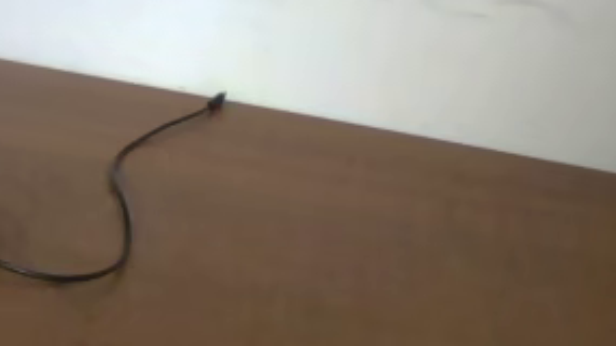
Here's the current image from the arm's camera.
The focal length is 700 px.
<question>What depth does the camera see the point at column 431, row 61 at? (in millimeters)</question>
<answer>599 mm</answer>
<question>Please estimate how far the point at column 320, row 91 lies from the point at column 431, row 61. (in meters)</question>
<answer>0.099 m</answer>
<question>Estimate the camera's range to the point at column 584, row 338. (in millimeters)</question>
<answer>403 mm</answer>
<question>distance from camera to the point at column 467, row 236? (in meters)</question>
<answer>0.488 m</answer>
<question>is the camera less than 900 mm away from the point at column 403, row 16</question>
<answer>Yes</answer>
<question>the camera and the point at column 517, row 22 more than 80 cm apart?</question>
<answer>No</answer>
